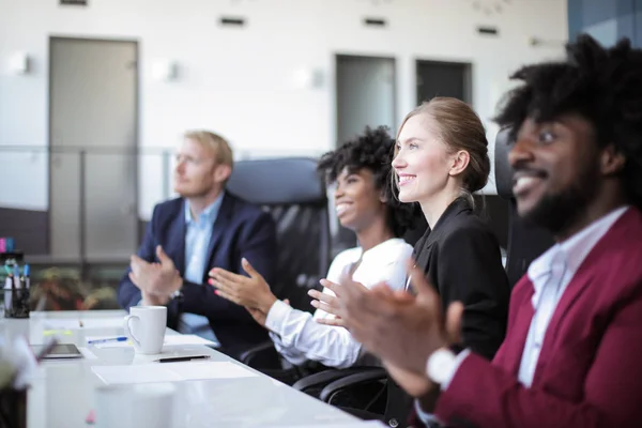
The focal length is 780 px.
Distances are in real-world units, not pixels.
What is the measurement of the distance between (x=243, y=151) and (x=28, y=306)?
4.27 m

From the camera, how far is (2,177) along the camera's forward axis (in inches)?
229

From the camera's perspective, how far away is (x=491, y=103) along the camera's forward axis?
8312 mm

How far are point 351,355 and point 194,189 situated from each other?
4.09 feet

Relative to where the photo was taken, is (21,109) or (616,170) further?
(21,109)

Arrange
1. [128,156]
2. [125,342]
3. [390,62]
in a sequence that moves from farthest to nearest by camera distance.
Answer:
[390,62] → [128,156] → [125,342]

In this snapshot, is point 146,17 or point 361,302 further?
point 146,17

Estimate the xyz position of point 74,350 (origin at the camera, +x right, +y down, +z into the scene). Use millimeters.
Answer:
(-527, 291, 1666)

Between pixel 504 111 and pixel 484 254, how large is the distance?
1.29 ft

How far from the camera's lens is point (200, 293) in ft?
8.71

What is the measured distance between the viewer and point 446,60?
27.0 feet

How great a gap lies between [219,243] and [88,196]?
3587 millimetres

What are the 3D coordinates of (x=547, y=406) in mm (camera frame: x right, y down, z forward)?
(265, 225, 913)

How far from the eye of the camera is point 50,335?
1.95 m

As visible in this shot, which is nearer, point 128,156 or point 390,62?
point 128,156

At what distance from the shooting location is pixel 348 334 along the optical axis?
2.04 m

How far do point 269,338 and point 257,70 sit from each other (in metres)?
5.12

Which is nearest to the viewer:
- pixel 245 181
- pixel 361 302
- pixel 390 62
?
pixel 361 302

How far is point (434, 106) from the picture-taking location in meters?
1.87

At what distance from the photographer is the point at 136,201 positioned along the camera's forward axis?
21.3ft

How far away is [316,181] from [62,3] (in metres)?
4.89

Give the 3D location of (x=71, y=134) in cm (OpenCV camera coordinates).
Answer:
(-224, -71, 698)

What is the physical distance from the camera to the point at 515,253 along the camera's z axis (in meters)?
2.23
